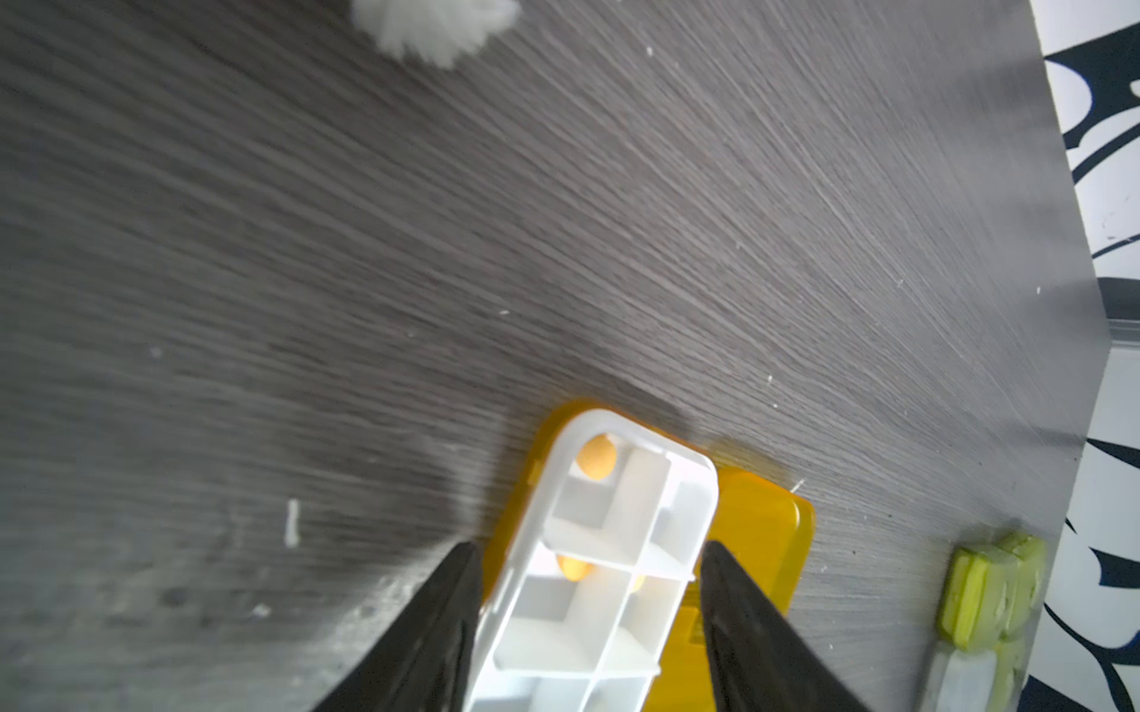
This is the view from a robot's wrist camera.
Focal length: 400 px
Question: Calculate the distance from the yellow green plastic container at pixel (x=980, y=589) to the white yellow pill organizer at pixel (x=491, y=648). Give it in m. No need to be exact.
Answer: 0.39

